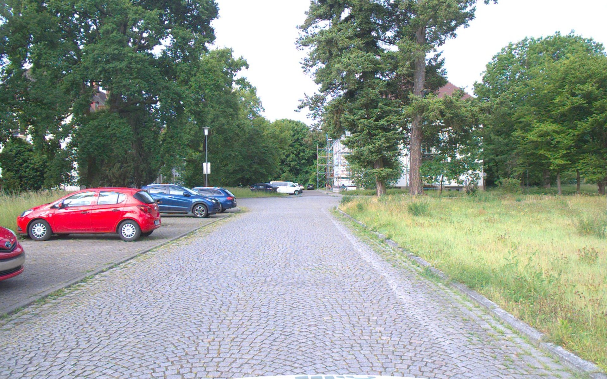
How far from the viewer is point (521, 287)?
651 centimetres

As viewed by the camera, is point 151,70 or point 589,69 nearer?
point 589,69

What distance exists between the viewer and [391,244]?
1313cm

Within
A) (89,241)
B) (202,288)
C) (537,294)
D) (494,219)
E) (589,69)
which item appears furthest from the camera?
(589,69)

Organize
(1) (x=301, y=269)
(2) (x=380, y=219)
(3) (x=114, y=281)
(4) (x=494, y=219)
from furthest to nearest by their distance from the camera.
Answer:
1. (2) (x=380, y=219)
2. (4) (x=494, y=219)
3. (1) (x=301, y=269)
4. (3) (x=114, y=281)

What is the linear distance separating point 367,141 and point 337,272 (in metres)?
28.4

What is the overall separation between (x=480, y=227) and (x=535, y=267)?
273 inches

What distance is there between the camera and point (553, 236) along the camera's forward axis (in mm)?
12573

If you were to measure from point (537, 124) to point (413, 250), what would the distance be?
3313 cm

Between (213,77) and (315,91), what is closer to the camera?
(315,91)

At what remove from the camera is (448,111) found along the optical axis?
99.2ft

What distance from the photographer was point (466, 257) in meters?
9.21

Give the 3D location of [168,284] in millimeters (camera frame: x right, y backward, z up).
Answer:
(-2141, -7791, -1427)

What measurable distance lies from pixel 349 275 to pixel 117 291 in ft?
11.9

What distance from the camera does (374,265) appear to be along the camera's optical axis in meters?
9.41

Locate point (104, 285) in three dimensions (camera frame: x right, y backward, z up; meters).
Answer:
(-3.26, -8.15, -1.52)

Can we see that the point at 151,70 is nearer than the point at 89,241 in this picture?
No

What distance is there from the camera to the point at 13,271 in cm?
789

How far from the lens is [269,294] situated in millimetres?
6982

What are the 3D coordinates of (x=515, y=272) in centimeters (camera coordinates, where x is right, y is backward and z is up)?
(287, -707, -113)

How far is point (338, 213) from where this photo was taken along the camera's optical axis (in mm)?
27224

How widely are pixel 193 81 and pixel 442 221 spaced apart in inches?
1268

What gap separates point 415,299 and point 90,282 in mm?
5381
